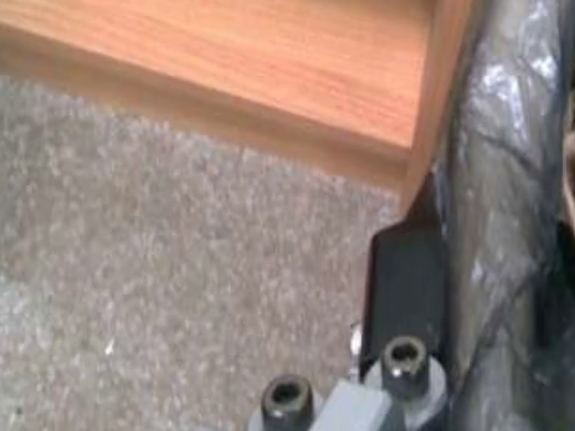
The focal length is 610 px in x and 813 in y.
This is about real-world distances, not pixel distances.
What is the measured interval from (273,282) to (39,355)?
134 mm

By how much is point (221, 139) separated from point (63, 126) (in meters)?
0.101

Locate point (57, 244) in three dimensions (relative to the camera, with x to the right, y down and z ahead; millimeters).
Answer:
(-136, 13, 403)

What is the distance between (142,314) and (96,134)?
0.102 m

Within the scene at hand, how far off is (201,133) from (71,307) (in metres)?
0.114

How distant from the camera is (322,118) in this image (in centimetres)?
37.0

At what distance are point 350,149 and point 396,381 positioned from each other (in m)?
0.306

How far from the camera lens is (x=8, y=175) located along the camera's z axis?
42.0cm

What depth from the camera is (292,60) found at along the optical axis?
0.383 metres

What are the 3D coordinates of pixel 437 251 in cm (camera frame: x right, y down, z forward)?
(3.0, 0.5, 11.9)

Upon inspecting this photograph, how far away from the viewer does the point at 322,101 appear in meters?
0.373

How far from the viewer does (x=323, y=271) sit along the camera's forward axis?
394mm

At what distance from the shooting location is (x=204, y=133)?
0.428 metres

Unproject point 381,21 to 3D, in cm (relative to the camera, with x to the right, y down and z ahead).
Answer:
(6.3, -9.6, 39.5)

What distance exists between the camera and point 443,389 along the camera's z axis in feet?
0.325

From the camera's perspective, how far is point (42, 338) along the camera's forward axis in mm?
383

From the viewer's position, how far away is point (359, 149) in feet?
1.303

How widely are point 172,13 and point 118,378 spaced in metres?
0.166
